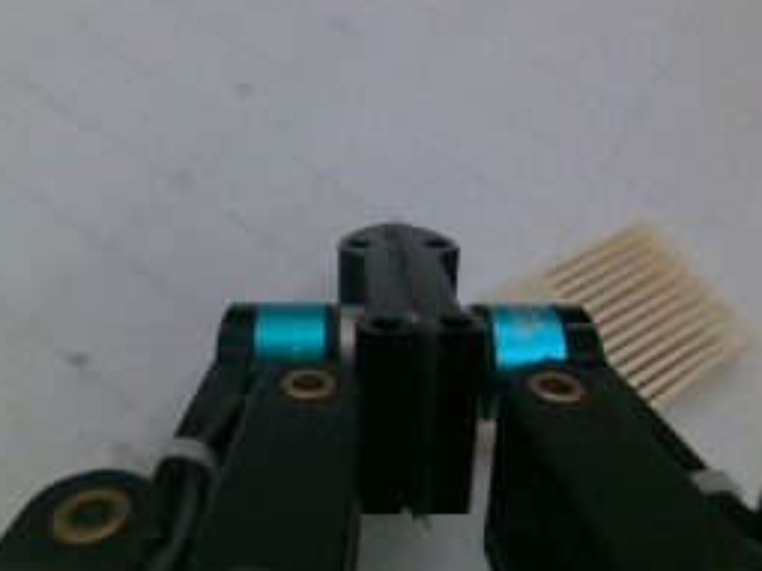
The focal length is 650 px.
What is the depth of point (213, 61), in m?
0.149
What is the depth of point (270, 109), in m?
0.143
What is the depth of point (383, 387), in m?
0.070
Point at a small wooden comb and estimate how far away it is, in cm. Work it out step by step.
Location: (652, 309)
Edge pixels: (568, 258), (683, 383)
Apparent size = √((683 - 568)² + (383 - 258)²) = 170 px
Actual size ≈ 2.9 cm
Depth = focal length · actual size / apparent size = 650 · 2.9 / 170 = 11.1 cm
